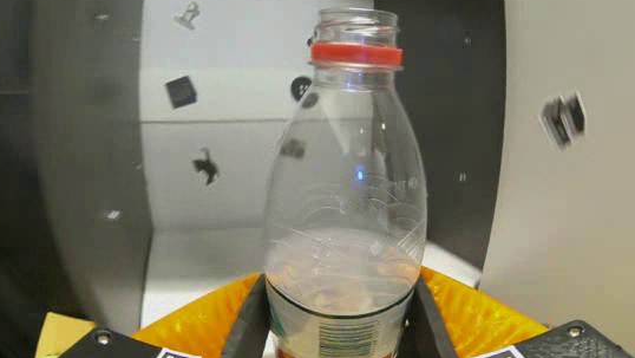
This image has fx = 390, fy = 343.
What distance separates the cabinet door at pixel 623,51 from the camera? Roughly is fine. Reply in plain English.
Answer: 18 centimetres or so.
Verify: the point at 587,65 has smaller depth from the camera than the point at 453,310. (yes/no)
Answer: no
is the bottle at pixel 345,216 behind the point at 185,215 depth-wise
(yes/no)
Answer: no
